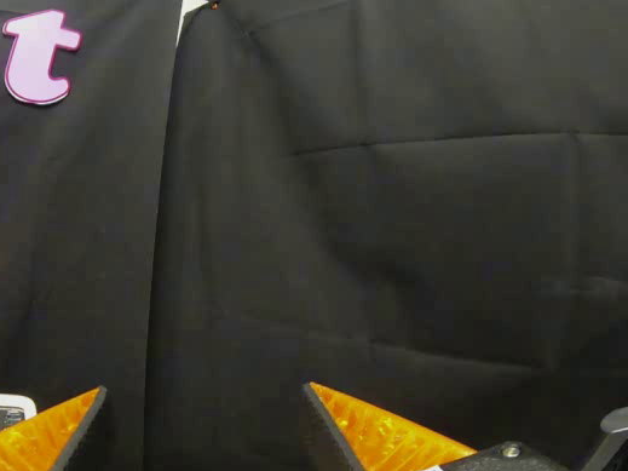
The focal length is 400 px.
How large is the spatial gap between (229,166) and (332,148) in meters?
0.255

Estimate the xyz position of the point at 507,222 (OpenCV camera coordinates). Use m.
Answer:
(0.269, -0.017, 0.476)

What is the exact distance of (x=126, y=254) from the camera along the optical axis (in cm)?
77.1

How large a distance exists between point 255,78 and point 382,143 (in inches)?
14.31

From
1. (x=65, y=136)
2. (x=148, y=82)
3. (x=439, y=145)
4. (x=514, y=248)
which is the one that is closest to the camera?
(x=514, y=248)

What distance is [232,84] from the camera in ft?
2.651

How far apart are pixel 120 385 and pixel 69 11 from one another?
103.4cm

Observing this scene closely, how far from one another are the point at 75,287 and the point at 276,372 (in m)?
0.465

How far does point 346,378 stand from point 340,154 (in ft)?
1.359

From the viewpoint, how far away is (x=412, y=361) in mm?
536

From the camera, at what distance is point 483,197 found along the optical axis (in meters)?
0.496

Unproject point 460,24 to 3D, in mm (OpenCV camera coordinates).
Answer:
(273, -375, 513)

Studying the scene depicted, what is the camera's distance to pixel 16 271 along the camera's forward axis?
23.28 inches

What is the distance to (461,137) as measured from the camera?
0.516 m

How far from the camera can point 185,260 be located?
80.6 cm

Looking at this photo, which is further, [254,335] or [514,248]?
[254,335]

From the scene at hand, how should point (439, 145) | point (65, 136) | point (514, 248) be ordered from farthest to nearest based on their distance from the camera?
1. point (65, 136)
2. point (439, 145)
3. point (514, 248)

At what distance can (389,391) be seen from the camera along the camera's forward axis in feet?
1.784

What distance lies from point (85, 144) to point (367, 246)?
61.3cm

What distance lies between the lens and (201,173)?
2.706 ft

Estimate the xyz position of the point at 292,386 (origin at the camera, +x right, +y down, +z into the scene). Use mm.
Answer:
(-24, 303, 635)

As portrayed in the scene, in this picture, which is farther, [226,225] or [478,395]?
[226,225]
